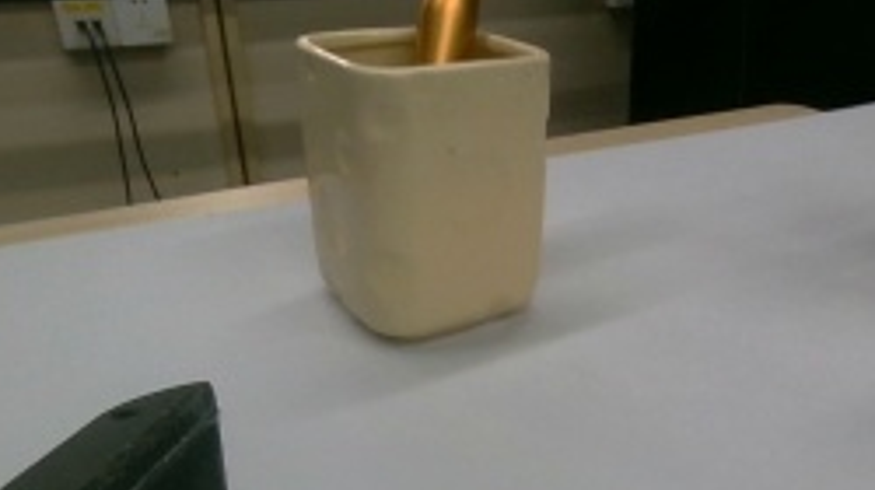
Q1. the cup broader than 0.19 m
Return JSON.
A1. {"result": false}

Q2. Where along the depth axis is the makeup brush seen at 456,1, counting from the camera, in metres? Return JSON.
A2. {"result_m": 0.305}

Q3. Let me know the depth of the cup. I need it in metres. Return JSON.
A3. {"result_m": 0.265}

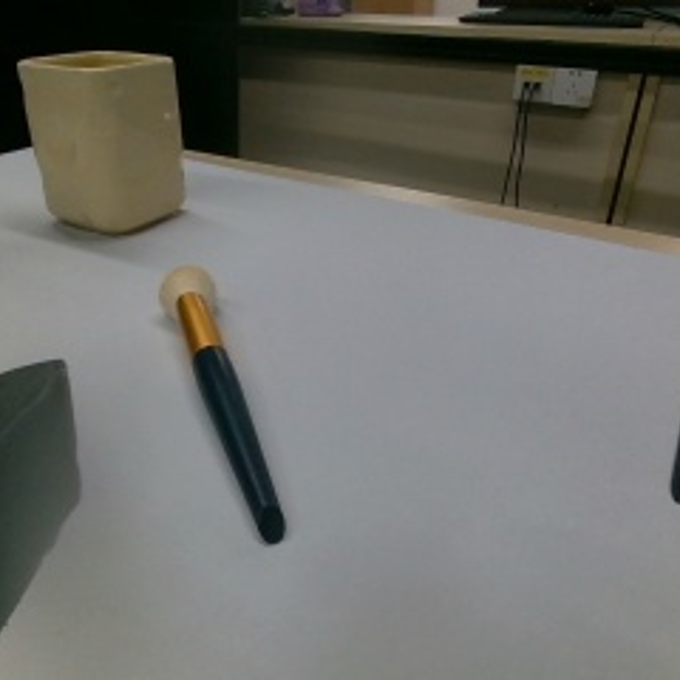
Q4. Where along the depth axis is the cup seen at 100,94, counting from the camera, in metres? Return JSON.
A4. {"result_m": 0.375}

